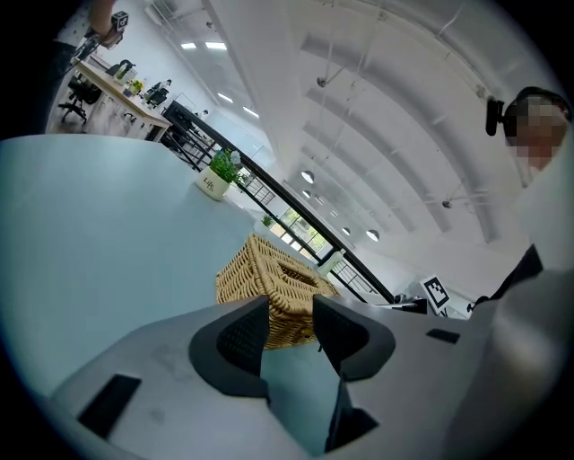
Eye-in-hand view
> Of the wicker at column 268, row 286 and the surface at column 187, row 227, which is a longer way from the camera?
the surface at column 187, row 227
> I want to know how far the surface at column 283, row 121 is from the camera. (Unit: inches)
135.7 inches
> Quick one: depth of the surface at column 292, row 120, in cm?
364.4 centimeters
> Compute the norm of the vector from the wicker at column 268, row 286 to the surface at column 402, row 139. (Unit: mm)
3820 millimeters
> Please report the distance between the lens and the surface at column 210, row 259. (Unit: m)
0.221 meters
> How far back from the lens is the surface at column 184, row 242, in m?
0.198 meters
